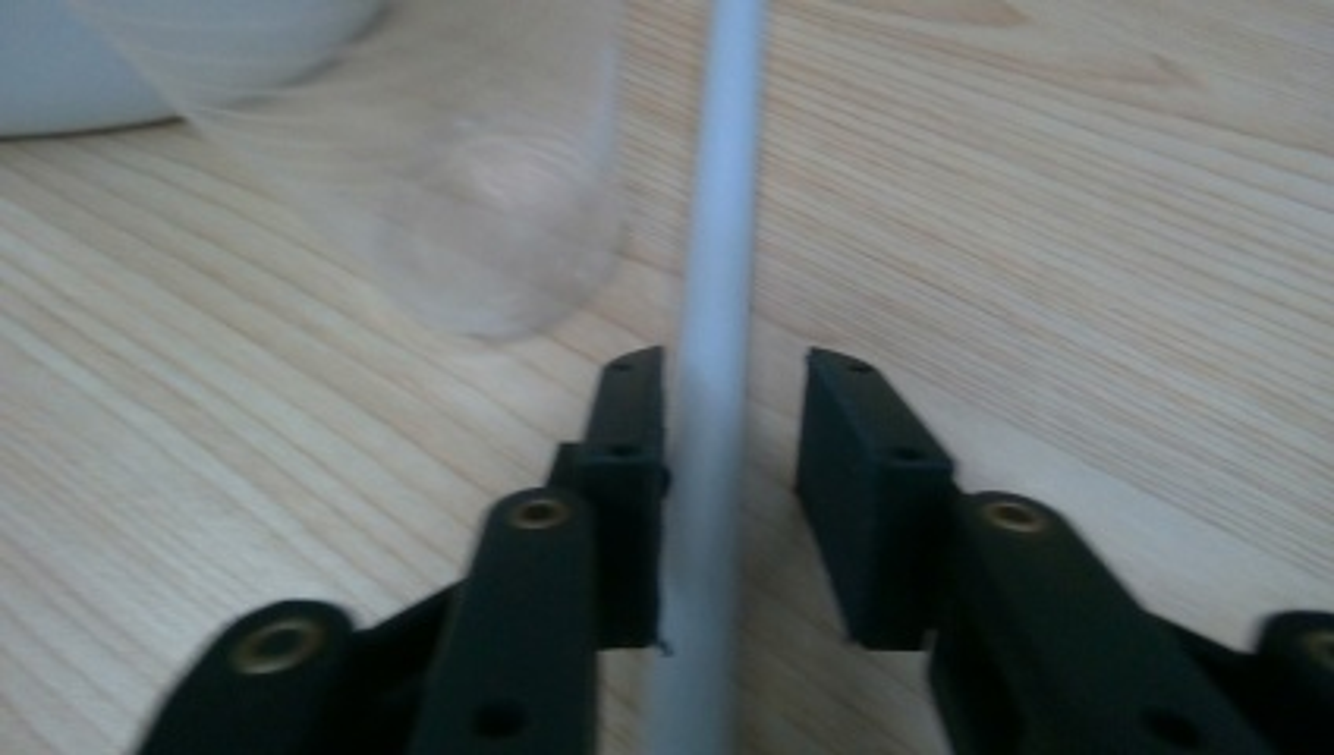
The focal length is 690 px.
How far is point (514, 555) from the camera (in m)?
0.063
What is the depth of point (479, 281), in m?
0.132
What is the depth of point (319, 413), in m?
0.123
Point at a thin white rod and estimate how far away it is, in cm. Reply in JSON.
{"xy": [715, 316], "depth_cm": 11.3}
